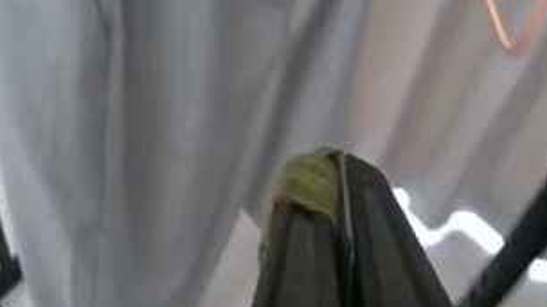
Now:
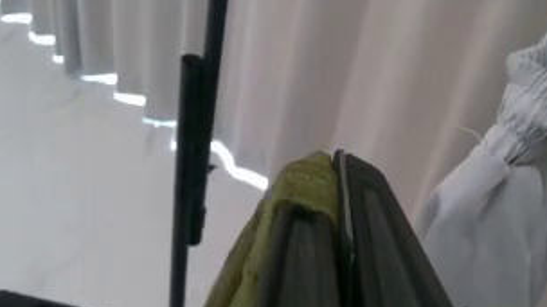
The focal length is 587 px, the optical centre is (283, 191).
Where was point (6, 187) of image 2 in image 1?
out of view
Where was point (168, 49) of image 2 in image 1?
out of view
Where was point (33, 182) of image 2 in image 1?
out of view
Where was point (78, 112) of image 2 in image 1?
out of view
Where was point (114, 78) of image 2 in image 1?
out of view
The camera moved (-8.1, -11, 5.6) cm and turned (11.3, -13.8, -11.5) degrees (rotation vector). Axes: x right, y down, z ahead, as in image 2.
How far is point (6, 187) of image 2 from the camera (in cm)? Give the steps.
Match in image 1: out of view, so can't triangulate
Depth ≈ 149.2 cm
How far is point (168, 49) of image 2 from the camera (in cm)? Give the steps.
Match in image 1: out of view, so can't triangulate
Depth ≈ 166.1 cm
